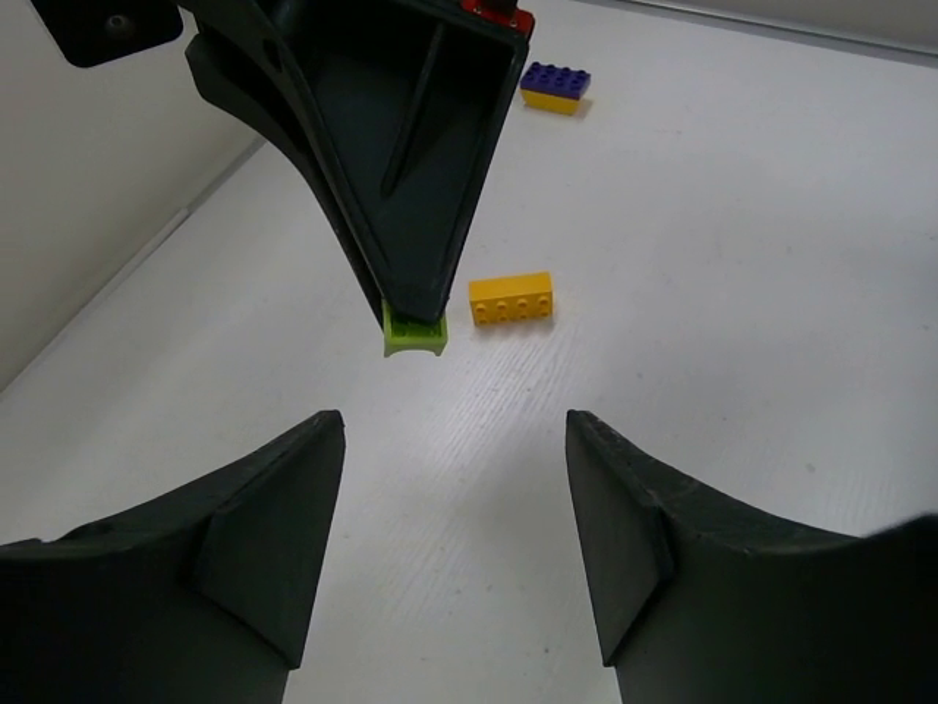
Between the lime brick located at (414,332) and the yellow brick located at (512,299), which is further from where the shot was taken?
yellow brick
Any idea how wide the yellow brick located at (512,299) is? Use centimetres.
3.6
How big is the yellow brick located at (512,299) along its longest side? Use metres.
0.062
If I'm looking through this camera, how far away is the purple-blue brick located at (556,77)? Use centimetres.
56.5
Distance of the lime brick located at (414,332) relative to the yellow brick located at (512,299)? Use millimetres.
290
